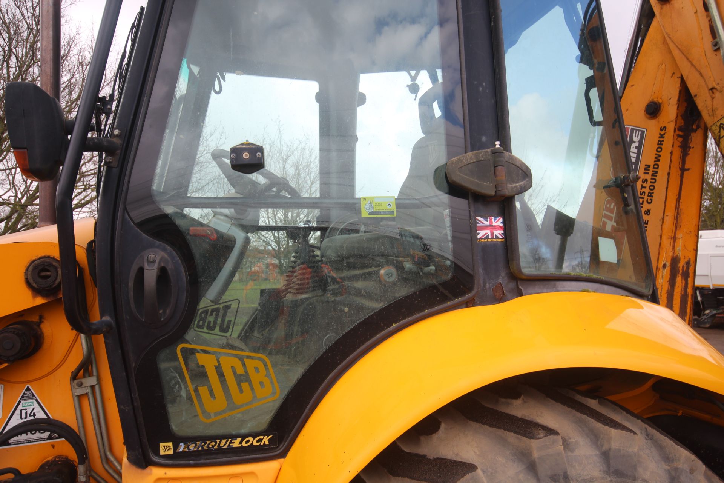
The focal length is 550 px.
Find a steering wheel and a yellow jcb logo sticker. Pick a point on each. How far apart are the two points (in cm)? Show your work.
Steering wheel: at (249, 182), depth ≈ 195.3 cm
Yellow jcb logo sticker: at (226, 380), depth ≈ 195.5 cm
Gap in the image plane ≈ 71.1 cm
Depth gap = 195.5 − 195.3 = 0.2 cm
Straight-line distance = √(gap in the image plane² + depth gap²) = √(71.1² + 0.2²) = 71.1 cm
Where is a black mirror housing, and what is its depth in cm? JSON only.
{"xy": [35, 130], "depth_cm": 166.8}
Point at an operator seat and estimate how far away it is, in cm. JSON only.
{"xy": [427, 166], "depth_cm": 194.4}
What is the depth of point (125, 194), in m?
1.93
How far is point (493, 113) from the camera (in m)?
1.94
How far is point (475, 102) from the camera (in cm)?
193.6
